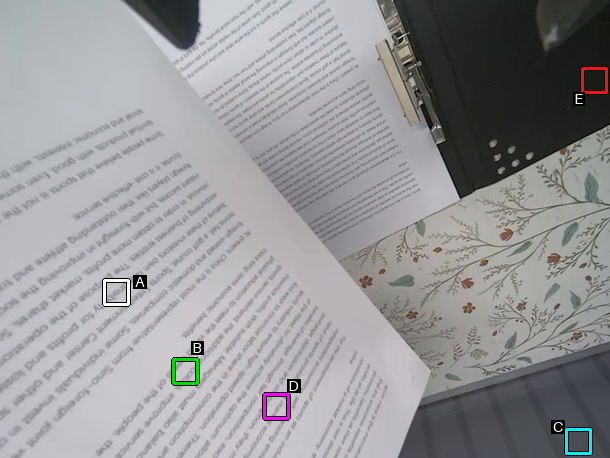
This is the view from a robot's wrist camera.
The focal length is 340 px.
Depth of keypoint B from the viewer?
15.7 centimetres
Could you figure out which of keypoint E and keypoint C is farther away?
keypoint C
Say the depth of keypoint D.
16.9 centimetres
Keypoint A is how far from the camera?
14.9 centimetres
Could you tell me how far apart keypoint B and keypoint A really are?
4.1 centimetres
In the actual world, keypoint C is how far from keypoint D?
48.5 centimetres
